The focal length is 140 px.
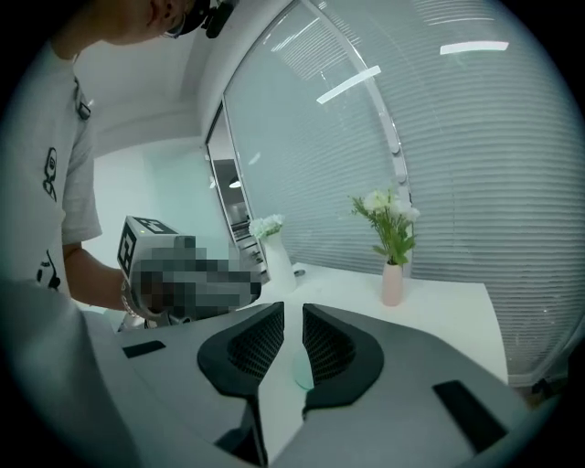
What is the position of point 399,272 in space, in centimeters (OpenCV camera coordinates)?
(26.2, 9.4, 28.4)

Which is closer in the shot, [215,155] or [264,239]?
[264,239]

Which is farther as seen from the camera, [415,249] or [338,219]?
[338,219]

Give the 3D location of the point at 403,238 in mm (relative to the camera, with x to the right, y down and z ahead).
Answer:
(285, 9, 302)

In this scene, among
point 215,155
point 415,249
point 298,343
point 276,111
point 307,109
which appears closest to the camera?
point 298,343

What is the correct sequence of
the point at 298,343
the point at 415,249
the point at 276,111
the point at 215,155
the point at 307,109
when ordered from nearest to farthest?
the point at 298,343 → the point at 415,249 → the point at 307,109 → the point at 276,111 → the point at 215,155

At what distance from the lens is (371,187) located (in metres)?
0.48

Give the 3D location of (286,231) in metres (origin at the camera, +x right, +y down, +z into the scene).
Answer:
(-0.044, -0.020, 0.937)

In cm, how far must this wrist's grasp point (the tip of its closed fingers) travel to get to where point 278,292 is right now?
47.4

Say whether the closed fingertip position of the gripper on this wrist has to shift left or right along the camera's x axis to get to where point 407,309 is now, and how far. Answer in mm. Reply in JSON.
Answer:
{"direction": "right", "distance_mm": 312}

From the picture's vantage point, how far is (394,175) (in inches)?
15.81

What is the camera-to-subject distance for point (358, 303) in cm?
37.2

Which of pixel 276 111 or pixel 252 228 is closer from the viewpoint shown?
pixel 252 228

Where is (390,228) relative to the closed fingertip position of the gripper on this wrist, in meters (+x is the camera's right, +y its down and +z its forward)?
(0.251, -0.067, 0.197)

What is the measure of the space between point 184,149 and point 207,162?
40.6cm

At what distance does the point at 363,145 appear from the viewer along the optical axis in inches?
17.29

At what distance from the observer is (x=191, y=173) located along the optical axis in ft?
5.30

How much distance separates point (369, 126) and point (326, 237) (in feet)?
1.74

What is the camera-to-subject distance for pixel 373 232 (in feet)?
1.73

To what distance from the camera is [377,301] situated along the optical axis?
35.1 centimetres

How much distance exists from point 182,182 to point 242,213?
0.99 metres

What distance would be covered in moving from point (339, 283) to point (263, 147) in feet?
3.00

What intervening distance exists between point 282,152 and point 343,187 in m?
0.42

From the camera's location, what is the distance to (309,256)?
855mm

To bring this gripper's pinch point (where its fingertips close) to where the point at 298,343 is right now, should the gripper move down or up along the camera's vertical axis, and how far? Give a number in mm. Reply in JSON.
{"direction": "down", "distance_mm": 222}

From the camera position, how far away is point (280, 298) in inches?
19.87

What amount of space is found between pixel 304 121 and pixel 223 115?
1330 millimetres
